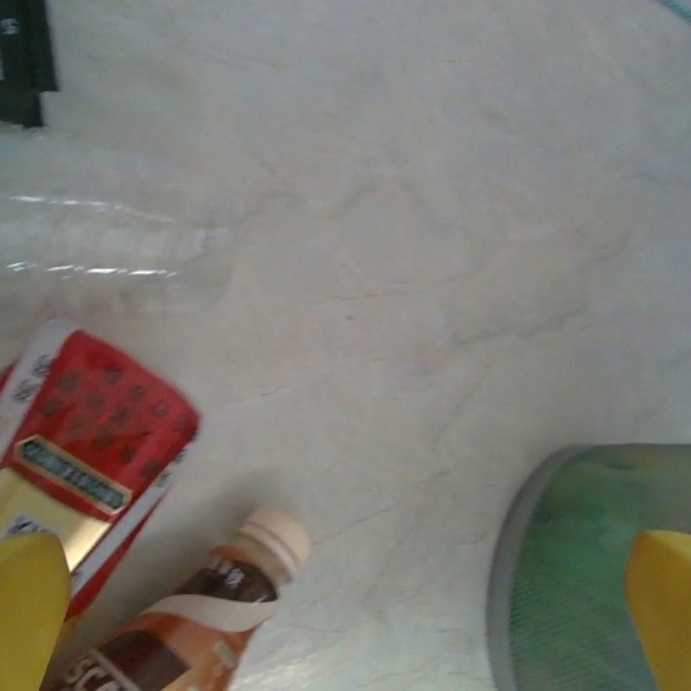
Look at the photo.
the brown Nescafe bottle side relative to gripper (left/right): Left.
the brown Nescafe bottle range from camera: 205 mm.
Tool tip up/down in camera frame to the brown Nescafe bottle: Down.
